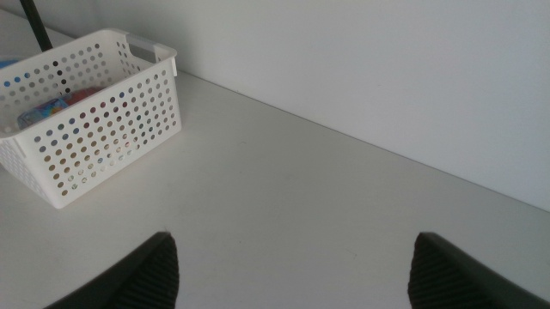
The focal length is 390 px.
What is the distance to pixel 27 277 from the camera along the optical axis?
1.522 feet

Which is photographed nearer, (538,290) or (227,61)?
(538,290)

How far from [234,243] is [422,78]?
0.33 metres

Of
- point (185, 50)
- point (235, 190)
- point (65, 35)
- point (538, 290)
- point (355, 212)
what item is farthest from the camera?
point (65, 35)

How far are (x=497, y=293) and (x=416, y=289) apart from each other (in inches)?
1.41

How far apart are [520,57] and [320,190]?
11.51 inches

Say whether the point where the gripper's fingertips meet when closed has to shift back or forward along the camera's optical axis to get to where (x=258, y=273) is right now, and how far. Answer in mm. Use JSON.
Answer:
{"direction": "forward", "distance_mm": 341}

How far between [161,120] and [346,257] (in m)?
0.36

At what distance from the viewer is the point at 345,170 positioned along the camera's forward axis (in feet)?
1.95

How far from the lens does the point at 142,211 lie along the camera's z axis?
54.2cm

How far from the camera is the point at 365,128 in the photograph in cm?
63.6

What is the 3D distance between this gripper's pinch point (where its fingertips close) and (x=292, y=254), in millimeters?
372

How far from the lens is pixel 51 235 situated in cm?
51.3

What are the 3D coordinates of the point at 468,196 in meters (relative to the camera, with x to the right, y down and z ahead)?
(0.273, 0.061, 0.549)

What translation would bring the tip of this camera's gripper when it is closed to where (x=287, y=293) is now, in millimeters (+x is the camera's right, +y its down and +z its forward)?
(8, 126, 321)

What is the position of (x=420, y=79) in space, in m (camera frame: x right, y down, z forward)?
(0.197, -0.101, 0.528)

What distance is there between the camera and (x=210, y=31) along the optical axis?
0.72 m

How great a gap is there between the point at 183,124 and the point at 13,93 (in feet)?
0.85

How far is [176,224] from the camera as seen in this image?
52.2cm

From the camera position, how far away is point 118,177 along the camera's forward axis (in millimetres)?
599

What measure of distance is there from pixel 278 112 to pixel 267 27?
0.15m

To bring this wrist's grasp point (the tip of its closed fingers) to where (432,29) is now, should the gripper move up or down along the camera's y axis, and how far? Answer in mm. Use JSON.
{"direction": "up", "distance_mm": 184}

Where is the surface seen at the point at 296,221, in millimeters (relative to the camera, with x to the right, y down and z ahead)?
(28, 90, 518)

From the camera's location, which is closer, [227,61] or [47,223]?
[47,223]

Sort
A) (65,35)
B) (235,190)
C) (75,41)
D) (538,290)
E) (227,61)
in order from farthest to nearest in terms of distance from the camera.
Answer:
(65,35) → (227,61) → (75,41) → (235,190) → (538,290)

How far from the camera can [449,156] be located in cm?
57.1
